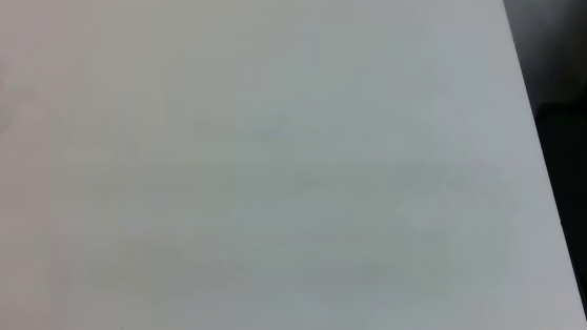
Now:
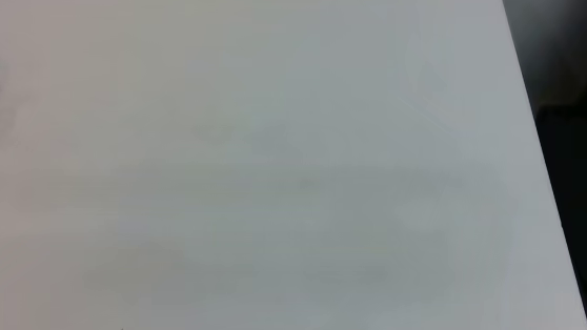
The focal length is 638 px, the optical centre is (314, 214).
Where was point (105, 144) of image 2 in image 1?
[106, 144]
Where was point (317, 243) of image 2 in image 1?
[316, 242]
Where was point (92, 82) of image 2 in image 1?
[92, 82]
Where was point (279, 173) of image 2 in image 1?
[279, 173]
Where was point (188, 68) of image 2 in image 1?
[188, 68]
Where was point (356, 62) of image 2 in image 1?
[355, 61]
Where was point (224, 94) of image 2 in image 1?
[224, 93]
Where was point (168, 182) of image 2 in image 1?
[169, 182]
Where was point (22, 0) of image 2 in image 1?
[23, 0]
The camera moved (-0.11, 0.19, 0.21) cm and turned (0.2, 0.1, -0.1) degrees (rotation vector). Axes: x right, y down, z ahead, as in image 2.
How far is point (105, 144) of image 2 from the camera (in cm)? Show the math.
In image 1: (106, 144)
Lens distortion: small
Without the rotation = (106, 144) rotated by (-0.2, -0.1, 0.1) degrees = (105, 146)
Disparity in y = 146 - 144 = 2 px, too small to triangulate
Depth by eye ≈ 56.5 cm
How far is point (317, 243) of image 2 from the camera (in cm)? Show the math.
In image 1: (316, 242)
Lens distortion: small
Without the rotation = (316, 242) rotated by (-0.2, -0.1, 0.1) degrees = (315, 244)
Disparity in x = 315 - 317 = -2 px, too small to triangulate
Depth by eye ≈ 52.2 cm
